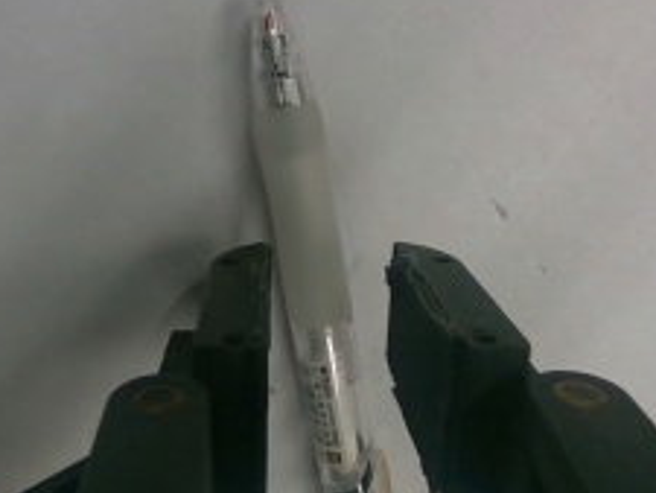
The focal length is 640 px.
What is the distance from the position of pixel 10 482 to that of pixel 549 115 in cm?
12.6

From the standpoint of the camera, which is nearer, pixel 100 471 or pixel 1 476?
pixel 100 471

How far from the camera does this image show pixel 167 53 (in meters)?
0.10

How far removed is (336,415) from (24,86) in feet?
0.26

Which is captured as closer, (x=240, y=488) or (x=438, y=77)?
(x=240, y=488)

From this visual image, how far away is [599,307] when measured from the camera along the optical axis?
151 millimetres

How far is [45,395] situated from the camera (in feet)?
0.36

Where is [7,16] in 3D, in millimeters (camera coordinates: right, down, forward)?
(-48, -34, 91)

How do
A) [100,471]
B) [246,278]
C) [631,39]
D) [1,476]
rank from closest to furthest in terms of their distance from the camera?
[100,471] → [246,278] → [1,476] → [631,39]

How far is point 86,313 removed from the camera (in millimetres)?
108

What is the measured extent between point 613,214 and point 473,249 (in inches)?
1.38

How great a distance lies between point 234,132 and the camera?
10.8 cm

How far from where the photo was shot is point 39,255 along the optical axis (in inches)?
4.03

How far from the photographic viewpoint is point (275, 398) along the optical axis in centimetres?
12.4

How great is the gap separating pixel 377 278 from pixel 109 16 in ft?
0.22

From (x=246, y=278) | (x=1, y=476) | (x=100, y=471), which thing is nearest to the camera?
(x=100, y=471)

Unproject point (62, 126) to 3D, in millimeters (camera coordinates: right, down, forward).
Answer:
(-42, -19, 98)

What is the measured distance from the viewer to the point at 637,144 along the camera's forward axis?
0.461 feet

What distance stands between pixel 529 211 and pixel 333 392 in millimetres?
56

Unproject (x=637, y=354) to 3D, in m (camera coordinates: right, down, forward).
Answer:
(0.075, 0.027, 0.161)

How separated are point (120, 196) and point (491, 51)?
0.07m

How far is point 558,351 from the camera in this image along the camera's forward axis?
15.1cm
